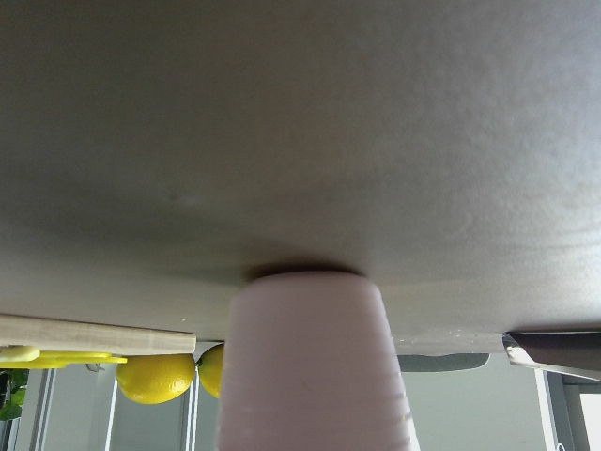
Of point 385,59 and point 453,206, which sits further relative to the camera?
point 453,206

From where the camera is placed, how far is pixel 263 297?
0.474 feet

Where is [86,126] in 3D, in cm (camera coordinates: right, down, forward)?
(-3.2, -1.5, 6.5)

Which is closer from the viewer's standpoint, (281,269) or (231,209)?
(231,209)

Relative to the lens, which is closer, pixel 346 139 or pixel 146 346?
pixel 346 139

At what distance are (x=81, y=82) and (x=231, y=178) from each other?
3.2 cm

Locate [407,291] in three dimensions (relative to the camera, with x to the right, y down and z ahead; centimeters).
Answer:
(4.7, 3.0, 19.5)

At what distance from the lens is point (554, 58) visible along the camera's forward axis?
51 millimetres

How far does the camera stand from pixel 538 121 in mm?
64

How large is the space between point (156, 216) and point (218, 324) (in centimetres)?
23.8

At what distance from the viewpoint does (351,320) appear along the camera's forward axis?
0.137 meters

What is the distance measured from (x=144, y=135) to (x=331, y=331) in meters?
0.087

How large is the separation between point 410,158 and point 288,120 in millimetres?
24

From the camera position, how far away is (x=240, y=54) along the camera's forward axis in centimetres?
5.0

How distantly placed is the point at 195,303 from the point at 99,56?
0.193m

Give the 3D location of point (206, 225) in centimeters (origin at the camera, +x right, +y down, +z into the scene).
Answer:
(-2.4, 0.0, 10.9)

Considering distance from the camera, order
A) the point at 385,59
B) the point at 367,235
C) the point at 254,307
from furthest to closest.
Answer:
the point at 254,307
the point at 367,235
the point at 385,59

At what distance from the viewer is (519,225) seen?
108 mm

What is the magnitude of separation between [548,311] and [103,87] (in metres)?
0.276

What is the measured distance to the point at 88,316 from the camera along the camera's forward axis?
27.7 centimetres

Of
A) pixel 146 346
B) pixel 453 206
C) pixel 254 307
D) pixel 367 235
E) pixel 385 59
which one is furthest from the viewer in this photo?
pixel 146 346

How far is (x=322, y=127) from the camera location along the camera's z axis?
6.5cm

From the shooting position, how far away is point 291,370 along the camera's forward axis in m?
0.126
